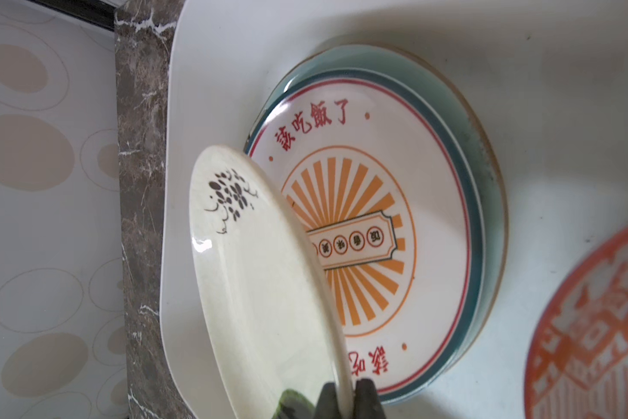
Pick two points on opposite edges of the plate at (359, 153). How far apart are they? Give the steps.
Physical span ≈ 15.8 cm
Edges: (317, 74), (452, 358)
Span in pixels = √((452 − 317)² + (358 − 74)²) = 314 px
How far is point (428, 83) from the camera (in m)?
0.138
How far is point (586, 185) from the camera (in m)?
0.123
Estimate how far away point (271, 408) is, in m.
0.157
